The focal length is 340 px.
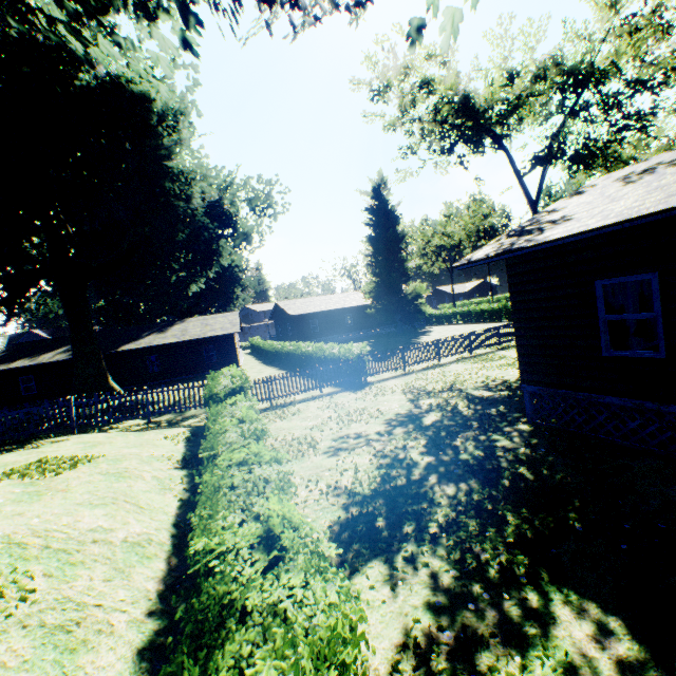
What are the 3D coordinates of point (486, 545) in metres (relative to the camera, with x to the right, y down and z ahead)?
(2.14, 2.99, 4.87)

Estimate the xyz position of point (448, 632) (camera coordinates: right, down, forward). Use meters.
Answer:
(1.22, 3.24, 3.73)

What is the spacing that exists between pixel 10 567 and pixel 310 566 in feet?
15.1

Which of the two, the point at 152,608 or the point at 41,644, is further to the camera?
the point at 152,608

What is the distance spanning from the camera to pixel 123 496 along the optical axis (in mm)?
6656

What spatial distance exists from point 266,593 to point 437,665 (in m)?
2.36

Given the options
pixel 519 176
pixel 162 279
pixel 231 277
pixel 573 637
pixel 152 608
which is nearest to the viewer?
pixel 573 637

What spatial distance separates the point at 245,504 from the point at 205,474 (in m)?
1.38

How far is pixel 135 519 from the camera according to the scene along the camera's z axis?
611 cm

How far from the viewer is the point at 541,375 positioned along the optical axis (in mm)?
8539

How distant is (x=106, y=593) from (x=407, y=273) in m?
41.3

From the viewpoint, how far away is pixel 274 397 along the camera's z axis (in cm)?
1584

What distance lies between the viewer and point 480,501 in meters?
5.98

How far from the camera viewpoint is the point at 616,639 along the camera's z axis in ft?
11.3

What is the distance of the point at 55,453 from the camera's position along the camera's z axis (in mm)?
8992

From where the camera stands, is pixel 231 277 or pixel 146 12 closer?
pixel 146 12

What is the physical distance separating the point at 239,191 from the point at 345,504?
93.4 feet

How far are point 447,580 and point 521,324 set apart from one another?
21.4ft

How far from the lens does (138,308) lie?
53.1m

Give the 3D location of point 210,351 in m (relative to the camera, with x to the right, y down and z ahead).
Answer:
(-15.91, 1.65, 42.25)

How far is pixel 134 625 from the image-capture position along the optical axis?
13.9 feet

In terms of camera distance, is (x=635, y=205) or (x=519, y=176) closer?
(x=635, y=205)

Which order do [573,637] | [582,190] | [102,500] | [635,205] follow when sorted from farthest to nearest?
[582,190] → [102,500] → [635,205] → [573,637]
